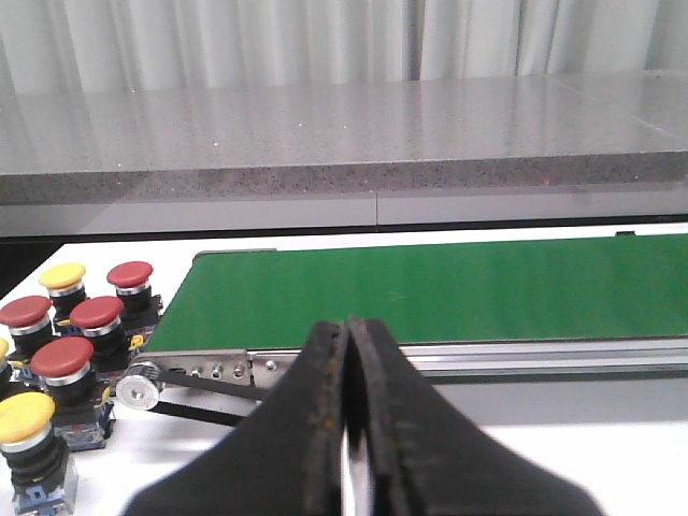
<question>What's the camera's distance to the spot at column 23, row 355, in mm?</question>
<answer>416 millimetres.</answer>
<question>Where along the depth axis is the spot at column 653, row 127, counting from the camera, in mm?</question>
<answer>716 millimetres.</answer>
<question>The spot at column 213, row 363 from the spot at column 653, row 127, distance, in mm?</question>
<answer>661 millimetres.</answer>
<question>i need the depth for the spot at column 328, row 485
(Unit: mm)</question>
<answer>64 millimetres.</answer>
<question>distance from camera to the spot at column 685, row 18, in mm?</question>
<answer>1155 millimetres.</answer>
